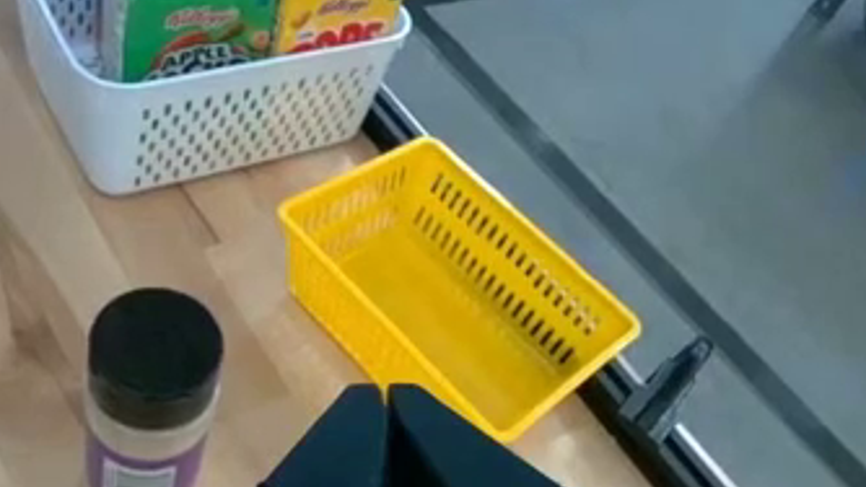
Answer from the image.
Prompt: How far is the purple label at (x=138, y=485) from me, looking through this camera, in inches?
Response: Approximately 12.5 inches.

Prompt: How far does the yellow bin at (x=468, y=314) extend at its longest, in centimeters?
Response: Approximately 16.0 centimeters.

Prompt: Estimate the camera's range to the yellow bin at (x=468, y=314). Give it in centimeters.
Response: Approximately 45.5 centimeters.

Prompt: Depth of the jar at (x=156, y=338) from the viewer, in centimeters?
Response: Approximately 28.1 centimeters.

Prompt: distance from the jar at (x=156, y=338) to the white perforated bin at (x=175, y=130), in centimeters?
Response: Approximately 17.4 centimeters.

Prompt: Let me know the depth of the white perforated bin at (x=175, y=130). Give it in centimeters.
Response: Approximately 42.5 centimeters.

